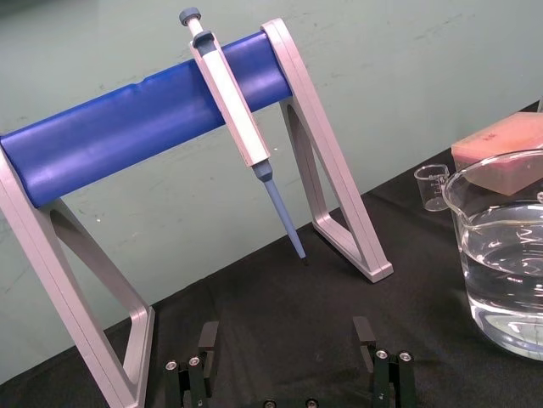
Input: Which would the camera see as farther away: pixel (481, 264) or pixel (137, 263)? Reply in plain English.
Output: Depth comparison of pixel (481, 264) and pixel (137, 263): the farther is pixel (137, 263).
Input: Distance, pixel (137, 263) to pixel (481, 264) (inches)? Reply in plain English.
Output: From pixel (137, 263) to pixel (481, 264) it is 25.0 inches.
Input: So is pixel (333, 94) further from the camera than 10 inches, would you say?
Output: Yes.
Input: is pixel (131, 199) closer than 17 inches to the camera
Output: No.
